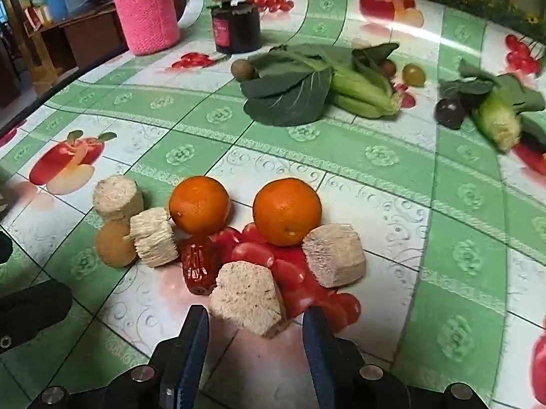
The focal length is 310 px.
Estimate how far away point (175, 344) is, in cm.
9.4
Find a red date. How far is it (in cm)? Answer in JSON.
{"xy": [199, 264], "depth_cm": 13.4}
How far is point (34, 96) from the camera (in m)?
2.336
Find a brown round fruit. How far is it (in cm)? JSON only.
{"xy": [115, 242], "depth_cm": 14.3}
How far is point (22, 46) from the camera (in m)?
1.379
